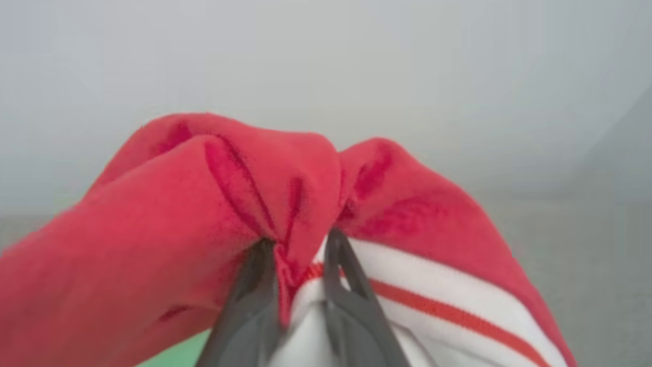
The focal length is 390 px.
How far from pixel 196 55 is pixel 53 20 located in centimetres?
12.6

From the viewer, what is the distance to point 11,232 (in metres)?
0.278

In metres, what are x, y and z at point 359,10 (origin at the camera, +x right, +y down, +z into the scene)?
(0.033, -0.171, 0.385)

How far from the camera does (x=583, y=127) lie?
1.956 ft

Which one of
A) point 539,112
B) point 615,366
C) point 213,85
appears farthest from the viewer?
point 539,112

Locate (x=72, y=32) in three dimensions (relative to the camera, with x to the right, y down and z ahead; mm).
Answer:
(-230, -138, 338)

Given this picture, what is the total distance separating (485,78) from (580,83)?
6.00 inches

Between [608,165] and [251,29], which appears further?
[608,165]

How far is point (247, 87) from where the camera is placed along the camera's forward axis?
0.422m

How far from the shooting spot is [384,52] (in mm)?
427

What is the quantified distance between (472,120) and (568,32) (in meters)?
0.147

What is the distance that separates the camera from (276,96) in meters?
0.438

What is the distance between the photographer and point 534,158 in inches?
24.64

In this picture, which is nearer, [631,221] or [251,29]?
[251,29]

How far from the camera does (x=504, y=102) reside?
525 millimetres

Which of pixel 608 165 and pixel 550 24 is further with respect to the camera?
pixel 608 165

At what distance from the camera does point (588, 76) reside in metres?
0.525

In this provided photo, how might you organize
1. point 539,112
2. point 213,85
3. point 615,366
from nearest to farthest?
point 615,366, point 213,85, point 539,112

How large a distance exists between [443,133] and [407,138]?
5.1cm

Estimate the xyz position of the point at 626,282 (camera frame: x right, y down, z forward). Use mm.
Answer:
(297, 98, 395)

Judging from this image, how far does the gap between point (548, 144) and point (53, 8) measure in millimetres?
651

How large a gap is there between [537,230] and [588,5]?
0.855ft

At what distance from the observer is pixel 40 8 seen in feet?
1.042
